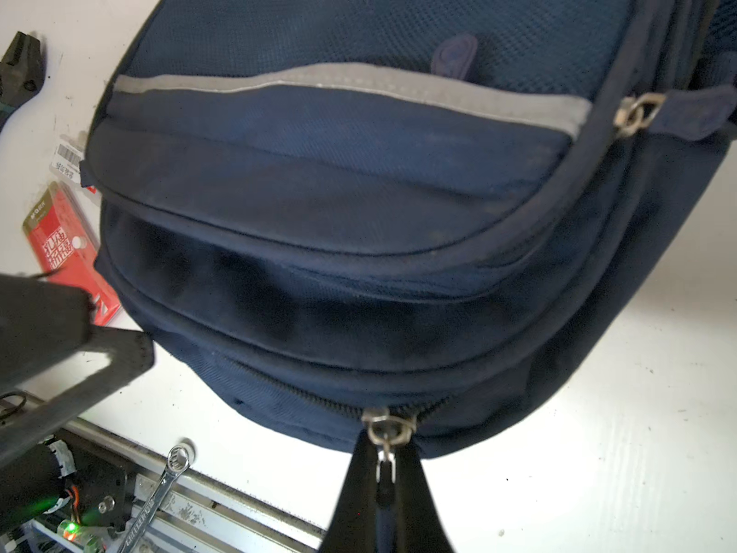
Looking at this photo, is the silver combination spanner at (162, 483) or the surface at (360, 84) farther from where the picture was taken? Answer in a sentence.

I think the silver combination spanner at (162, 483).

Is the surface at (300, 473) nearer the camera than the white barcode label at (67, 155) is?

Yes.

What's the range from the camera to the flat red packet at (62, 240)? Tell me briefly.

35.4 centimeters, roughly.

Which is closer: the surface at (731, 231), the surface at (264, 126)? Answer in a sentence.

It's the surface at (264, 126).

